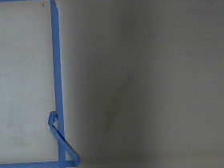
Not the pixel distance, the real one: how far is point [89, 126] from point [172, 93]? -> I get 0.13 meters.
I want to know how far point [118, 32] is from point [191, 138]. -> That's roughly 0.19 meters.
Tell me how far into the scene point [118, 32] sits, measured from the camera. -> It's roughly 0.50 meters from the lens.
How far is point [73, 137] to point [77, 19]? -> 0.17 meters
Please tell me the depth of point [172, 93] as seen from the camera. -> About 0.53 meters.
Can you tell how far point [191, 138] is from the camera? -> I'd say 0.55 meters.
Where along the depth axis is point [73, 137], counting from the camera? -> Point [73, 137] sits about 0.53 meters away.
